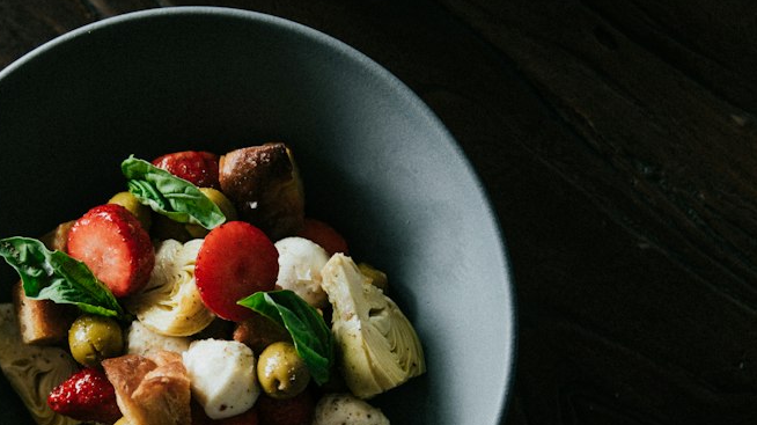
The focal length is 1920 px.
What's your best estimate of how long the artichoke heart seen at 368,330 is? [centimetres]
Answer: 5.2 cm.
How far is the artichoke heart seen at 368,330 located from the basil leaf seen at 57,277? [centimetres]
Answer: Just about 11.5 cm.
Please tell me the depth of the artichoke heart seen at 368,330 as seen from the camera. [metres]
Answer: Approximately 0.690 m.
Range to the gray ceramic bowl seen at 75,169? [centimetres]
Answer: 74.0 cm or so.
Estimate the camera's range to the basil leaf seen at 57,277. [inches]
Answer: 27.5 in from the camera.
